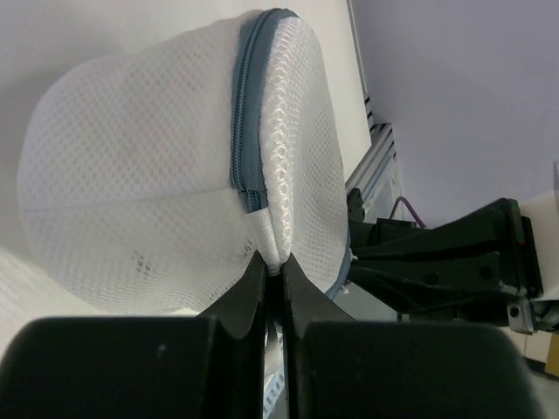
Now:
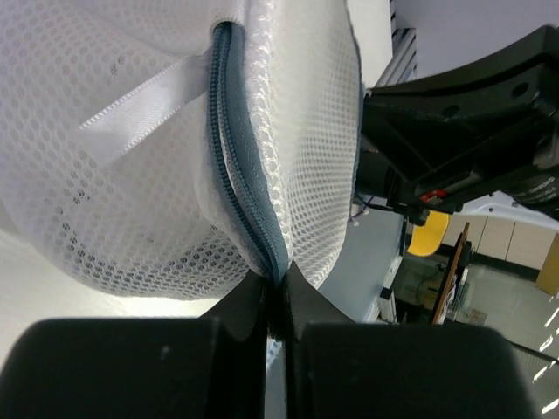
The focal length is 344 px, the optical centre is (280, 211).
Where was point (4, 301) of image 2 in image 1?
[27, 302]
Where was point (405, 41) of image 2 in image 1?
[383, 133]
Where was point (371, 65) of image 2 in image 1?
[351, 152]
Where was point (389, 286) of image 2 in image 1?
hidden
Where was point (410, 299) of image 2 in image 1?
hidden
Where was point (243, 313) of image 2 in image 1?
on the gripper
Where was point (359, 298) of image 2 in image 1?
hidden
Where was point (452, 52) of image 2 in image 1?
[424, 142]
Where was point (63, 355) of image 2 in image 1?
on the gripper
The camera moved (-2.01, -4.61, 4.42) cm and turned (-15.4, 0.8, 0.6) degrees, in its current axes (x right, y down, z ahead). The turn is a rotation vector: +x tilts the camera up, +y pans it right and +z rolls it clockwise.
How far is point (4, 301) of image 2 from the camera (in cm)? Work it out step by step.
Same point in image 1: (27, 302)
Lens distortion: small
Corrected for the turn = (27, 302) rotated by (15.4, -0.8, -0.6) degrees = (29, 211)
Parallax in y = 211 - 301 = -90 px
Pixels from centre = 211 - 211 = 0 px
Depth = (focal length · move down - pixels from centre · move ahead) / parallax = (344 · (-4.61) - 0 · 4.42) / (-90) = (-1585.84 - 0) / (-90) = -1585.84 / (-90) = 17.6 cm
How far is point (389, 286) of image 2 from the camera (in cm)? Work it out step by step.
Same point in image 1: hidden, so can't triangulate
Estimated depth ≈ 91.0 cm
